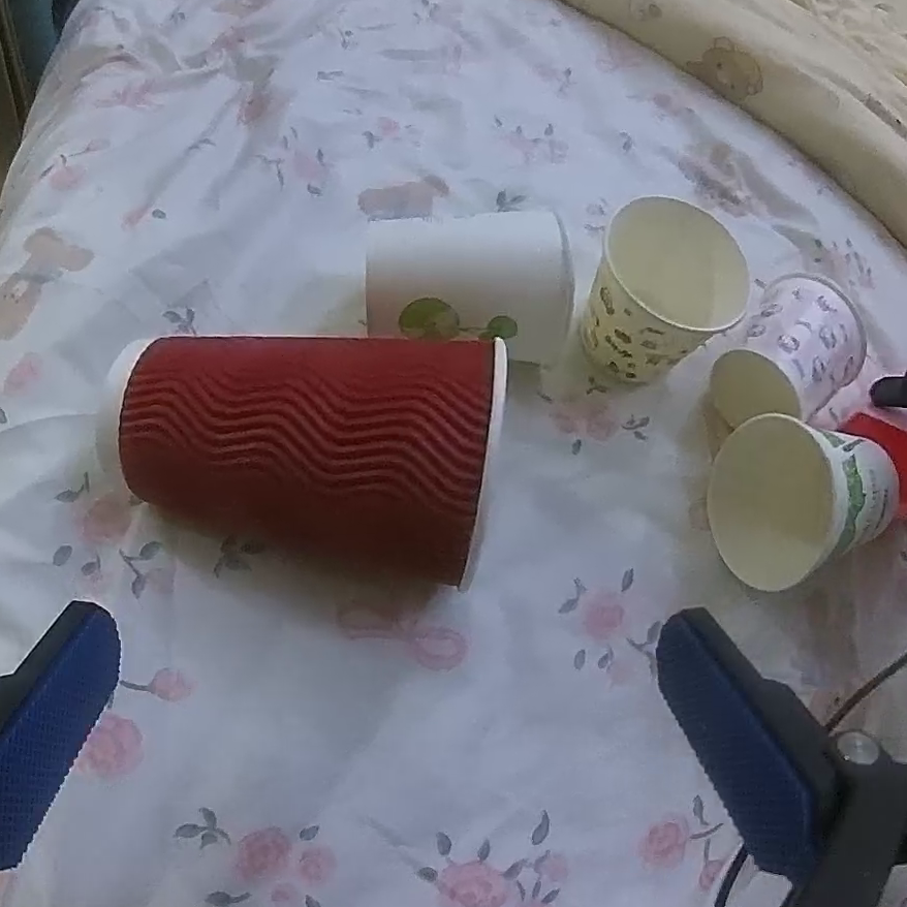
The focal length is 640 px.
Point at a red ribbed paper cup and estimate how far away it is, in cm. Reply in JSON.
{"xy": [350, 452], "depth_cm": 17.9}
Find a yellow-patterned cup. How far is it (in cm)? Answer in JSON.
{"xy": [671, 285], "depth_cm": 24.1}
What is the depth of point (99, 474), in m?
0.22
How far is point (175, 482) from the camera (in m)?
0.20
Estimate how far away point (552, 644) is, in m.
0.23
